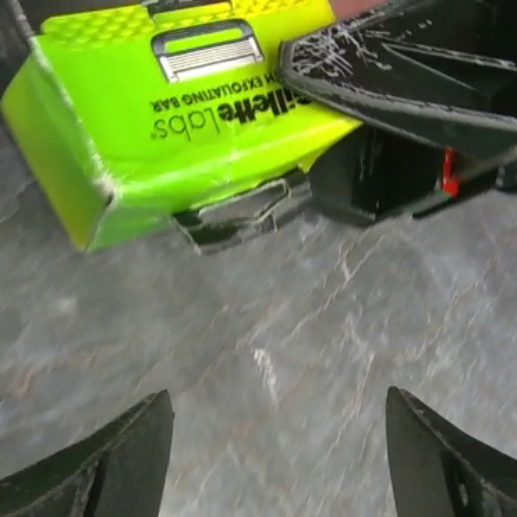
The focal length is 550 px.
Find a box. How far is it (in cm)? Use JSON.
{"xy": [151, 117], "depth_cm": 15.1}
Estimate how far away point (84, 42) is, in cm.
14.6
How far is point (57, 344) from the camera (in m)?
0.203
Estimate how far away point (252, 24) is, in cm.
16.4
